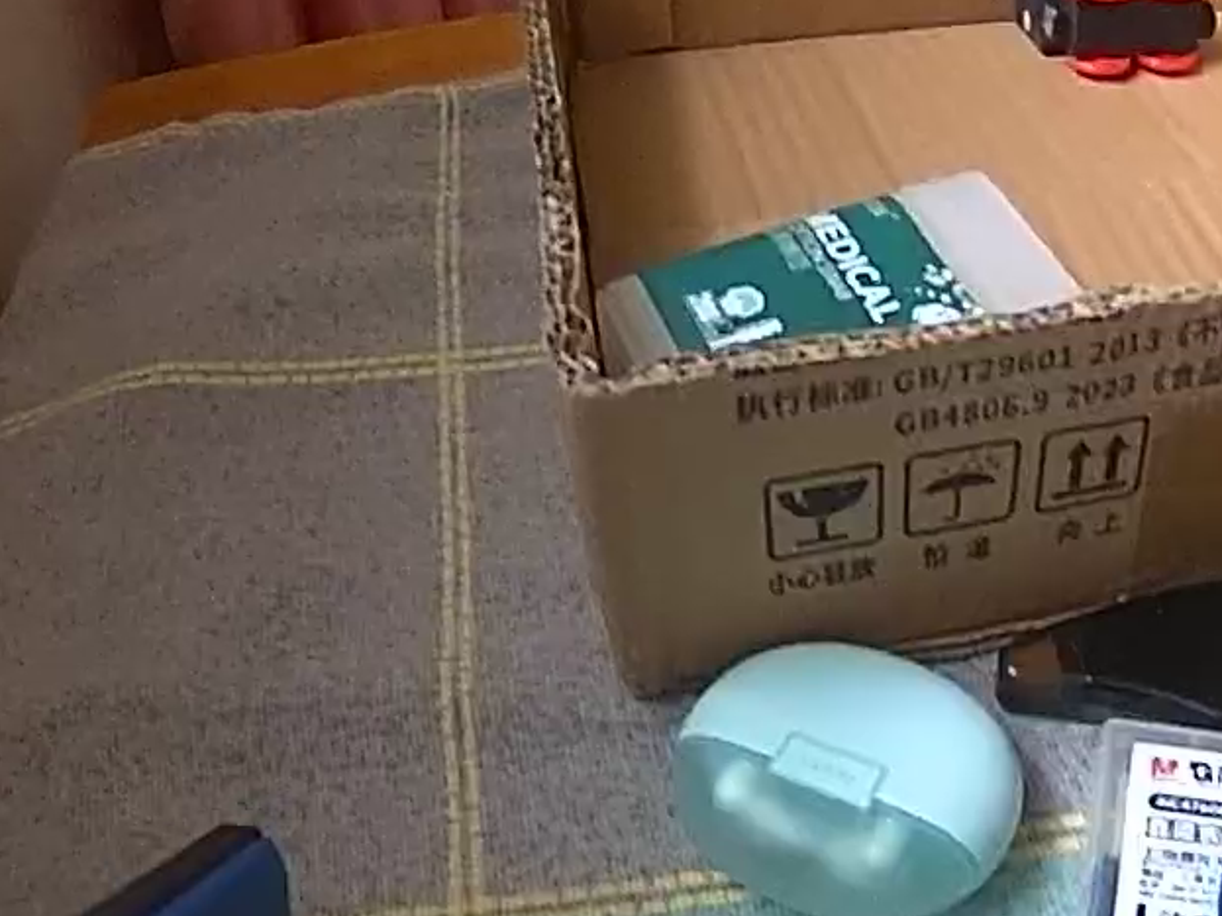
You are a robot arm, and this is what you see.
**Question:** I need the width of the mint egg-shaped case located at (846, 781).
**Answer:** 59 mm

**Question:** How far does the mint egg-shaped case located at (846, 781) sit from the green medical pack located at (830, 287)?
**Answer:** 93 mm

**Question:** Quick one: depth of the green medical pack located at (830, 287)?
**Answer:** 272 mm

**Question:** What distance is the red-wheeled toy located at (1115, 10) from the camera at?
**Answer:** 411 mm

